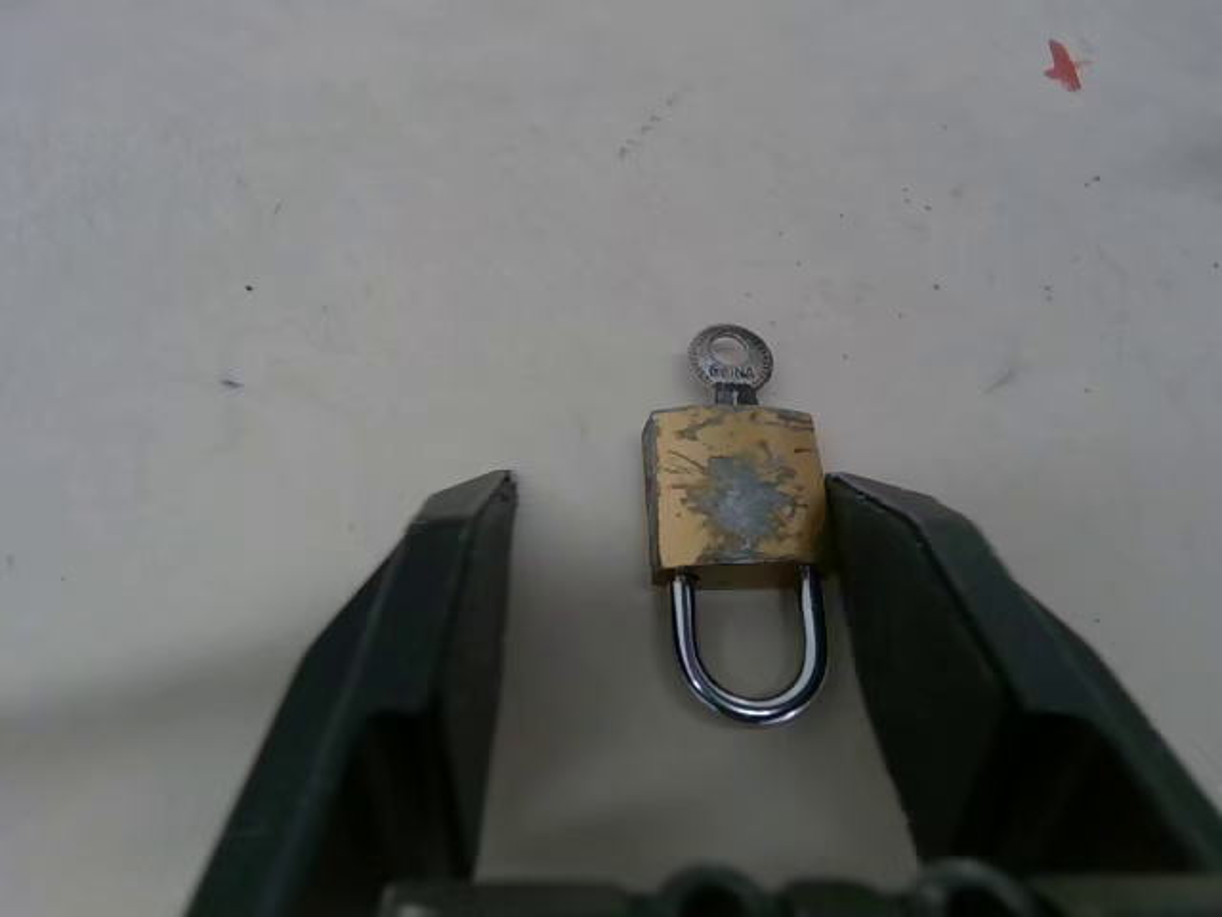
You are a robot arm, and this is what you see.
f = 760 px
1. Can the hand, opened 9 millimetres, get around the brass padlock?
No
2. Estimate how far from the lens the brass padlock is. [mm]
93 millimetres
